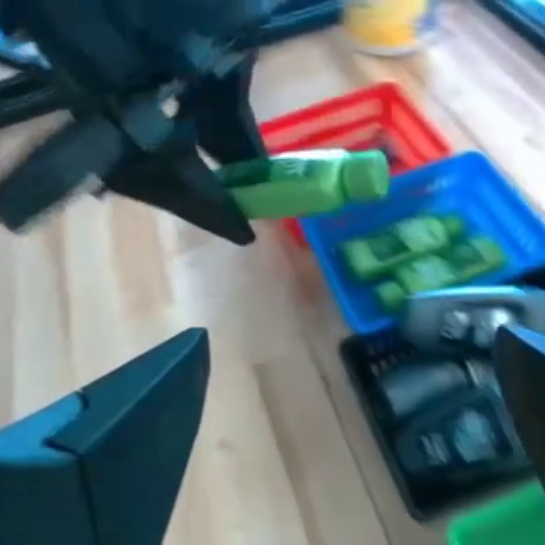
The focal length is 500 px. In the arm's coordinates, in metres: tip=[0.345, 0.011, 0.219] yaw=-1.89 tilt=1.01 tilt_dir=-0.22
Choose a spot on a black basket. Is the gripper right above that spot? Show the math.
Black basket: at (442, 401)
Where the gripper would land: (398, 534)
Gap right in the image ≈ 0.033 m
Gap up in the image ≈ 0.062 m
Image right, in the arm's axes = (cos(yaw), sin(yaw)) = (cos(-1.89), sin(-1.89)) = (-0.314, -0.949)
Image up, in the arm's axes = (-sin(yaw), cos(yaw)) = (0.949, -0.314)
Move = gap right · image right + gap up · image up = 0.033 · (-0.314, -0.949) + 0.062 · (0.949, -0.314) = (0.048, -0.051) m
Goal = tip + move = (0.345, 0.011) + (0.048, -0.051) = (0.393, -0.040) m
Length of the move = √(0.048² + (-0.051)²) = 0.070 m
Lined up (within 0.02 m)? 0.070 ≥ 0.02, so no
